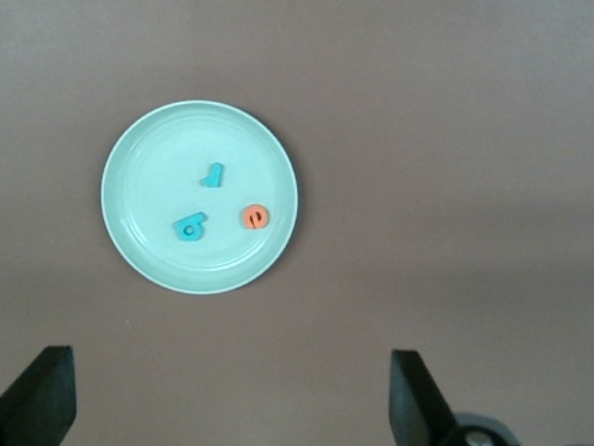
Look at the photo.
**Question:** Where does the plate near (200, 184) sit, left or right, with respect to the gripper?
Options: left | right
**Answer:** left

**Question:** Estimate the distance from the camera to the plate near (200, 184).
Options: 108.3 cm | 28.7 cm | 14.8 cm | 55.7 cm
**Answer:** 55.7 cm

